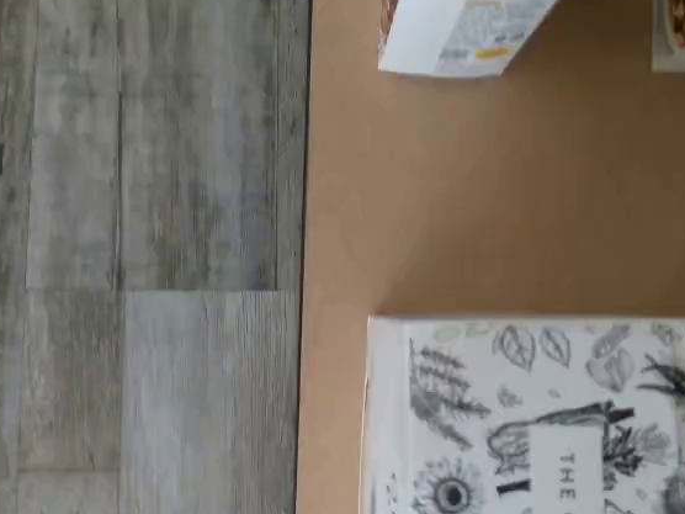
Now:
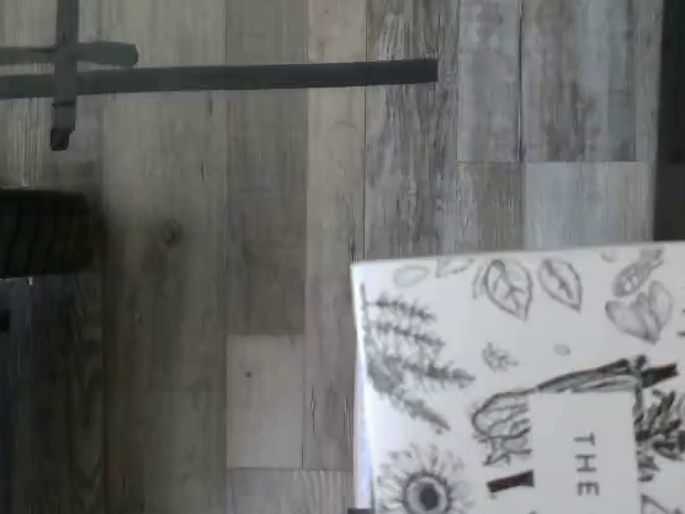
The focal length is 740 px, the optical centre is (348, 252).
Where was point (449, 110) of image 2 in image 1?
[16, 214]
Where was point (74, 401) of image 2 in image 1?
out of view
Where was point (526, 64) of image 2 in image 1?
[128, 155]
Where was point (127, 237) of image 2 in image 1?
out of view
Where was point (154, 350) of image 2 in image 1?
out of view
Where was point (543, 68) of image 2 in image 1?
[152, 161]
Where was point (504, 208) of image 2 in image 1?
[94, 357]
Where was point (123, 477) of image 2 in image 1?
out of view
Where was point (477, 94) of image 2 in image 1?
[58, 194]
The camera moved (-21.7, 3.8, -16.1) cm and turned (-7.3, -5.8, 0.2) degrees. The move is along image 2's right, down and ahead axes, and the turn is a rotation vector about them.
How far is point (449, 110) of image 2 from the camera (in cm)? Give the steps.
Match in image 1: (16, 214)
Lens distortion: small
Corrected for the turn = (16, 214) rotated by (7.3, 5.8, -0.2) degrees = (98, 123)
Parallax in x = 98 - 449 = -351 px
Pixels from centre = 98 - 348 = -250 px
Depth = (focal length · move right - pixels from centre · move ahead) / parallax = (740 · (-21.7) - (-250) · (-16.1)) / (-351) = (-16058 - 4025) / (-351) = -20083 / (-351) = 57.2 cm
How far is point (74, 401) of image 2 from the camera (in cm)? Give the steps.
Match in image 1: out of view, so can't triangulate
Depth ≈ 61.0 cm
